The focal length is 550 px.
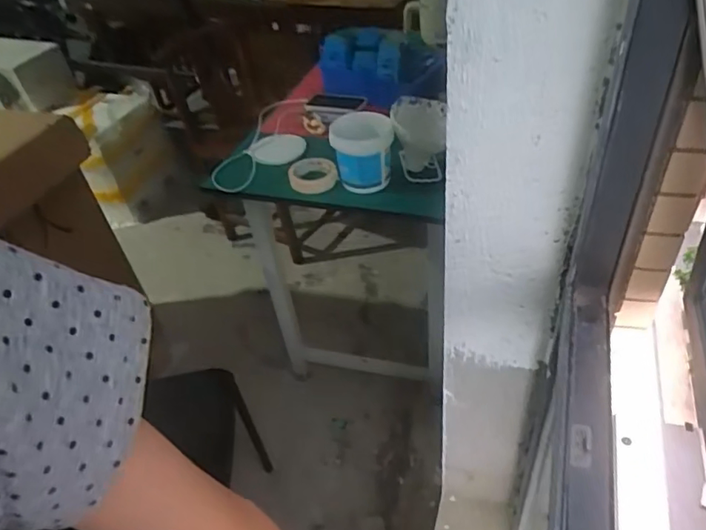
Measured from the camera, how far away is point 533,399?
2.670ft

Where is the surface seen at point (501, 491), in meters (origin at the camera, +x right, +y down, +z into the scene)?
(0.291, 0.446, 1.034)

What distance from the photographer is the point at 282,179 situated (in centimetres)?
130.4

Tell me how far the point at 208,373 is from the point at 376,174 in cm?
59.2

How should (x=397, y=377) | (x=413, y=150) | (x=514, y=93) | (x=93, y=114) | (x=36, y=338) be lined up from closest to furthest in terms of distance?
(x=36, y=338) < (x=514, y=93) < (x=413, y=150) < (x=397, y=377) < (x=93, y=114)

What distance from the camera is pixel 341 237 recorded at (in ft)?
8.131

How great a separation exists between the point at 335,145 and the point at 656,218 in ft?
2.429

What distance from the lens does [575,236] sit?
599 millimetres

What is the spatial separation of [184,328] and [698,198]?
1705 millimetres

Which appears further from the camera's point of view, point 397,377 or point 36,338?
point 397,377

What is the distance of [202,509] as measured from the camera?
33.1cm

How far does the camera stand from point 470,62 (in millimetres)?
516

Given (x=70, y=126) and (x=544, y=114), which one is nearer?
(x=544, y=114)

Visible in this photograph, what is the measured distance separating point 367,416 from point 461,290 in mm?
1037

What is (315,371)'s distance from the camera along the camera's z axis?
5.799ft

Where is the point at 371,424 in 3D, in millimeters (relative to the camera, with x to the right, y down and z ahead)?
(57, 475, 1617)

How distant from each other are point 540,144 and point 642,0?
16.2 cm

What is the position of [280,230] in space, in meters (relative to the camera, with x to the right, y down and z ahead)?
(-0.293, -0.141, 2.347)

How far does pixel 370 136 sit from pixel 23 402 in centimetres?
97.8

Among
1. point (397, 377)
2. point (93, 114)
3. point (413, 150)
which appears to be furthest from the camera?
point (93, 114)

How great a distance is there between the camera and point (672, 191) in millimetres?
531

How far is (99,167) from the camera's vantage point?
8.416ft

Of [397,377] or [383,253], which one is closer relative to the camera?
[397,377]
